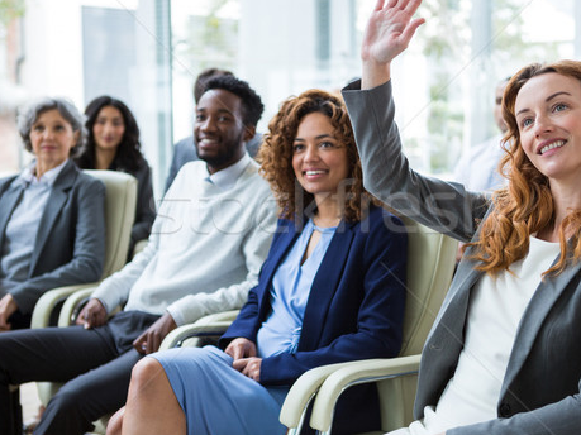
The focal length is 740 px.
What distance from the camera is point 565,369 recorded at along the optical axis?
1.30m

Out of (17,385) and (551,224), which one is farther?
(17,385)

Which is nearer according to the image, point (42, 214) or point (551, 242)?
point (551, 242)

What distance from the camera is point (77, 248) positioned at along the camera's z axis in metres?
2.66

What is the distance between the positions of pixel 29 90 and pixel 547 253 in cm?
338

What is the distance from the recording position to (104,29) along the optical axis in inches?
174

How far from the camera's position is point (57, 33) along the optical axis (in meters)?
4.27

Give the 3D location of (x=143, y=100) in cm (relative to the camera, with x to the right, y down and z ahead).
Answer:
(-89, -71, 451)

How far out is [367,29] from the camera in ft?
4.77

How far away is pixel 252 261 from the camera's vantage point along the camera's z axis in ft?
7.43

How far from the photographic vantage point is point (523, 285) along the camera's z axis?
1391 mm

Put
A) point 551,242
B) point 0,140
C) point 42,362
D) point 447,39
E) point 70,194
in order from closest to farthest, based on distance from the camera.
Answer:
point 551,242, point 42,362, point 70,194, point 0,140, point 447,39

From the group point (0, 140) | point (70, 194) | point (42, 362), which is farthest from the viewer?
point (0, 140)

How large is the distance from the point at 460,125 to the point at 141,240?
2543mm

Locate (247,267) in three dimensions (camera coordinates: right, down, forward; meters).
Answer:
(-0.13, 0.16, 2.32)

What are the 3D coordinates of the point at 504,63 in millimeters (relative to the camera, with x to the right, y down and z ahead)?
(1386, -997, 4718)

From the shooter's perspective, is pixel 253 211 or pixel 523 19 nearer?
pixel 253 211

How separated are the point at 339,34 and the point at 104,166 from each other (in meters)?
2.27

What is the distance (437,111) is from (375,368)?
3670mm

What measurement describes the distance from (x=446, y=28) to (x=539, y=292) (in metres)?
3.89

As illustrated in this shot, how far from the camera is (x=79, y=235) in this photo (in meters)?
2.67

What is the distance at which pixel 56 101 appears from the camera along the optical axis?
2915mm

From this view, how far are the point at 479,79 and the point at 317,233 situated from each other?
3.21m
